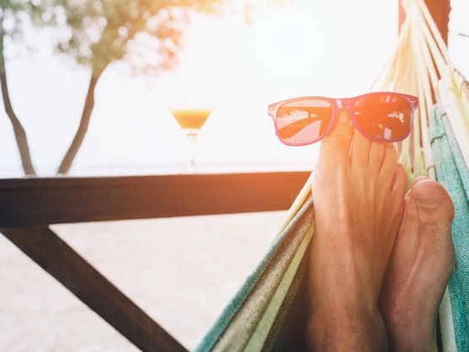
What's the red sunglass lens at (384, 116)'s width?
0.056 m
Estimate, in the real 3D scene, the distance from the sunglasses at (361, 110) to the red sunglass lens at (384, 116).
0.026 m
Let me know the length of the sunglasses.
0.134 m
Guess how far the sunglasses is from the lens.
0.673 m
